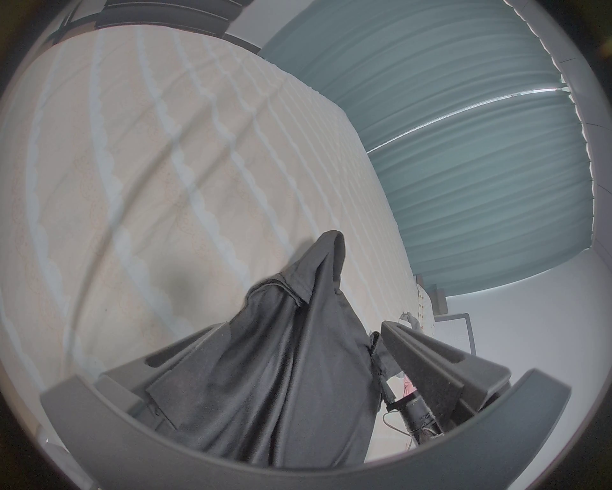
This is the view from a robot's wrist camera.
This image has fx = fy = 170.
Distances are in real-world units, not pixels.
**How far is point (367, 257) located from point (426, 185)?**
It's about 1223 millimetres.

**Would you say point (430, 361) lies more than 100 millimetres from where the camera is?**
Nope.

**Can you tell how far point (293, 388) is from the camera?**
Maybe 149 millimetres.

**Is the gap between the camera and point (280, 395) smaller than 250 millimetres?**
Yep.

